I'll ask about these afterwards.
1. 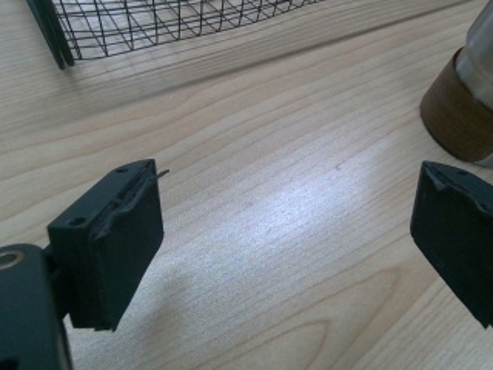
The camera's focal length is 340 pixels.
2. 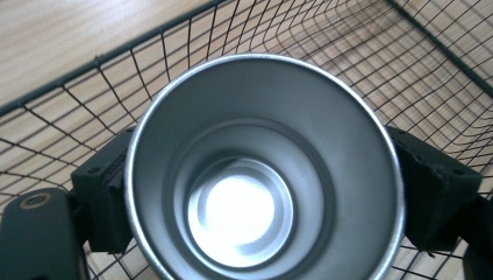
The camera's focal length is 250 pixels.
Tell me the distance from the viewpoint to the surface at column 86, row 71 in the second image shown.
8.6cm
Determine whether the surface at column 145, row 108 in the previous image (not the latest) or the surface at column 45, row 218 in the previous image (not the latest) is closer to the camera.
The surface at column 45, row 218 in the previous image (not the latest)
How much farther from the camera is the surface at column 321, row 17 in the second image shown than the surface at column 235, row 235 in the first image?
7.1cm
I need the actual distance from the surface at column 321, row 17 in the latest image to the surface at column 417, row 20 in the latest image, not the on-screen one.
9.0cm
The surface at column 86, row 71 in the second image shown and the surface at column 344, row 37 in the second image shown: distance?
19.3cm
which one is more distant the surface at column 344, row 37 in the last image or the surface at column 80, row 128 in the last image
The surface at column 344, row 37 in the last image
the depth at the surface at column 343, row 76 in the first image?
20.2cm
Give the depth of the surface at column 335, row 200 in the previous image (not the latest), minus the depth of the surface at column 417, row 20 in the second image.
-6.9cm
